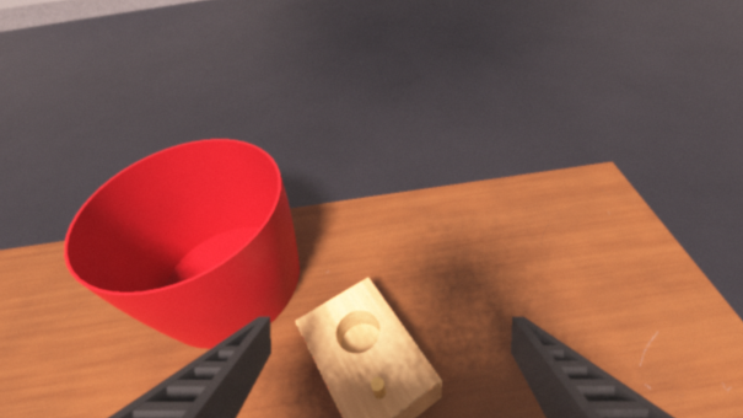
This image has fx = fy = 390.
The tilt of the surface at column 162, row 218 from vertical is 7 deg.
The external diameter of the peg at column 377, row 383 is 0.5 centimetres.
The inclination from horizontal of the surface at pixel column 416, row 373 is 0 deg.
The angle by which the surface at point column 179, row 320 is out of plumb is 6 deg.
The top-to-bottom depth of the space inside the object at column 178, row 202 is 6.6 centimetres.
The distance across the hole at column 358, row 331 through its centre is 2.1 centimetres.
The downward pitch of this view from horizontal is 48 deg.
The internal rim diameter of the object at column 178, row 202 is 9.2 centimetres.
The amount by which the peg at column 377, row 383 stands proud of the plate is 1.0 centimetres.
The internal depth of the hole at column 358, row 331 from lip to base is 1.5 centimetres.
